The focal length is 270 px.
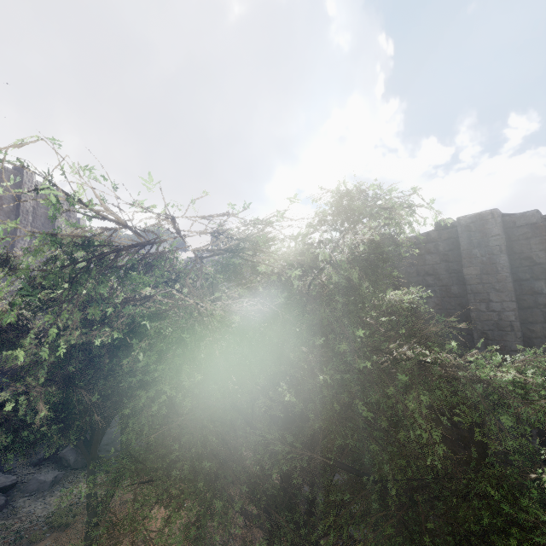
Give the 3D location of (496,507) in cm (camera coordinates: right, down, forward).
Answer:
(282, 295, 344)

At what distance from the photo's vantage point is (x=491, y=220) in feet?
32.3

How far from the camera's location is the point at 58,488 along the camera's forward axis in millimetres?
13008

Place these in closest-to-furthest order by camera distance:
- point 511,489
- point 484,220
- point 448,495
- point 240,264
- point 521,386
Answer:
point 521,386, point 511,489, point 448,495, point 240,264, point 484,220

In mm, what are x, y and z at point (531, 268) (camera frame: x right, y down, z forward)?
(8737, -159, 9242)

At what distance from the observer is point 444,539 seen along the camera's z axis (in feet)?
12.3

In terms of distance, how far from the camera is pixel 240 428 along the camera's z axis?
19.7 ft

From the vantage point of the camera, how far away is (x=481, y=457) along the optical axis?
9.79m

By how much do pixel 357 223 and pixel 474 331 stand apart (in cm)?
856

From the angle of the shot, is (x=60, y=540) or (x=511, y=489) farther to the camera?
(x=60, y=540)

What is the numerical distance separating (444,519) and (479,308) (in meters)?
8.19

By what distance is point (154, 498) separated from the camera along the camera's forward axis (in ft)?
14.0

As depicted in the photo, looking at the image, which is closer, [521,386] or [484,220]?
[521,386]

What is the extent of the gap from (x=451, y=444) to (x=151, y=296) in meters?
13.1

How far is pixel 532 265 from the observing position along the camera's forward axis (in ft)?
30.2

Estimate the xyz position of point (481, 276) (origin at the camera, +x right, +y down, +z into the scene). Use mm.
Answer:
(7605, 140, 9953)

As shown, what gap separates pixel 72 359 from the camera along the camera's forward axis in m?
4.92

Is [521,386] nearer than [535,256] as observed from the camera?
Yes

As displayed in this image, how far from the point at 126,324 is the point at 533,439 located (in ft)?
40.2

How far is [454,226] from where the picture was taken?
1112 centimetres

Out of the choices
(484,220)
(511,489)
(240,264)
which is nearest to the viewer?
(511,489)

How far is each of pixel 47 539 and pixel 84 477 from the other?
3.91m

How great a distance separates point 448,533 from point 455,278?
30.0 feet
